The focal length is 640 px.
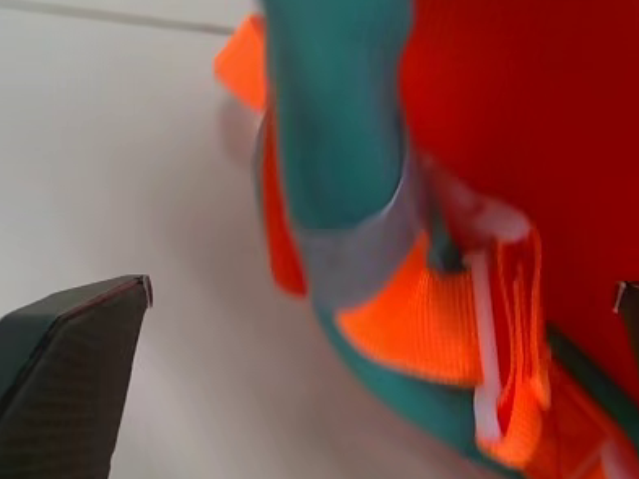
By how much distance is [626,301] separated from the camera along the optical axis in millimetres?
96

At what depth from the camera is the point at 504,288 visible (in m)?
0.108

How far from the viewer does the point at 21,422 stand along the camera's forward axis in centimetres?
6.3

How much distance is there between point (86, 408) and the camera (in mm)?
77

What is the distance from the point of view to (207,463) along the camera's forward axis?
16.1 cm

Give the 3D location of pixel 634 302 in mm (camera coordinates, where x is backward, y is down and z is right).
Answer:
(-95, 10, 48)

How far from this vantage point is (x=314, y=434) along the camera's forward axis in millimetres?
164

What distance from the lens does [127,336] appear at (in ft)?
0.311

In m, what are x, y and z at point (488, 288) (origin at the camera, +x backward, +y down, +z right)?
(-0.108, 0.008, 0.029)

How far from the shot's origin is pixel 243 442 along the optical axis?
16.4cm

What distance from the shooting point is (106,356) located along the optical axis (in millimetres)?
85
